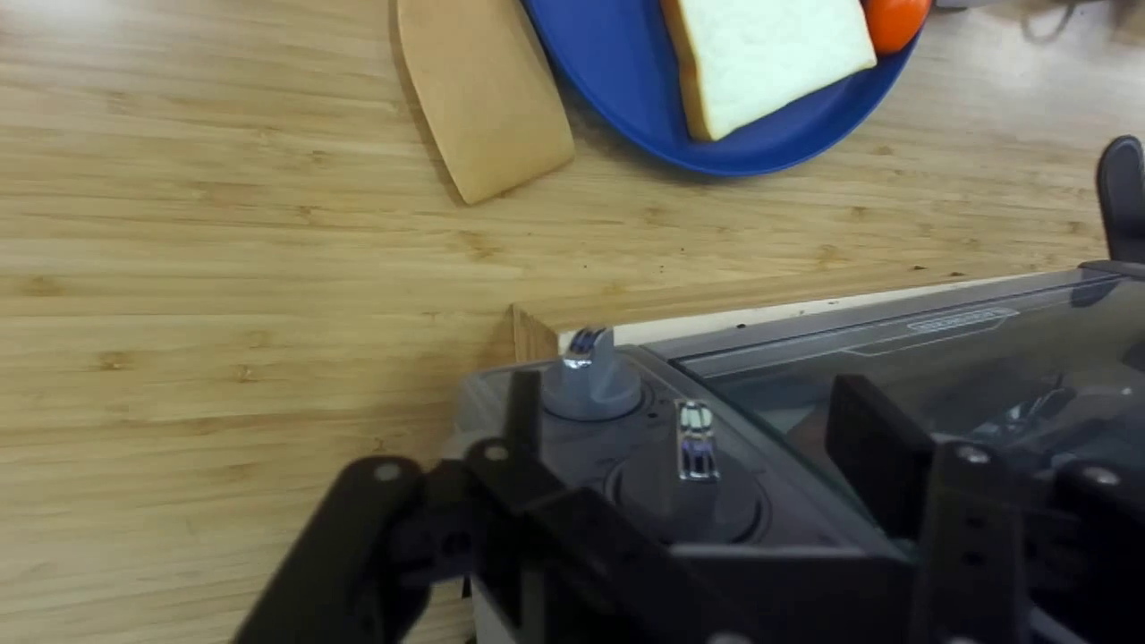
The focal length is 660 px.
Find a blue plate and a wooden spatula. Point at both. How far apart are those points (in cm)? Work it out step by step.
Blue plate: pixel (602, 34), depth ≈ 31.2 cm
Wooden spatula: pixel (475, 55), depth ≈ 28.7 cm
Gap in the image plane ≈ 6.0 cm
Depth gap = 31.2 − 28.7 = 2.5 cm
Straight-line distance = √(gap in the image plane² + depth gap²) = √(6.0² + 2.5²) = 6.5 cm
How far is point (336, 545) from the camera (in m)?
0.093
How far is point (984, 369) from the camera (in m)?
0.303
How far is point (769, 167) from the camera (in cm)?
34.5
